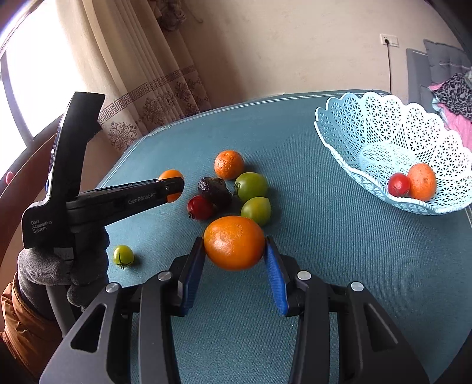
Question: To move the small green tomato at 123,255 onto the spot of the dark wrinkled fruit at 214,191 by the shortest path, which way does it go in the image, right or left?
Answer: right

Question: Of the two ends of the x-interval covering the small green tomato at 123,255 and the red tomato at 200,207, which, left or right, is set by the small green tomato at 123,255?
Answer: left

